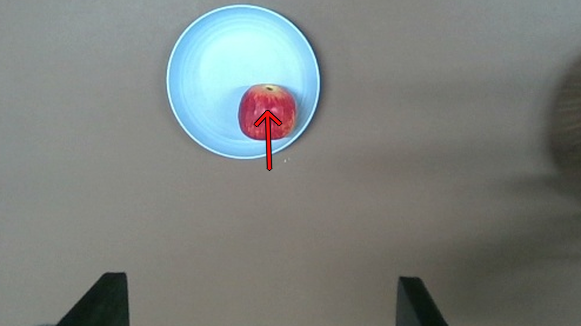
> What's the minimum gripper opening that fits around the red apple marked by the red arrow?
About 7.1 cm.
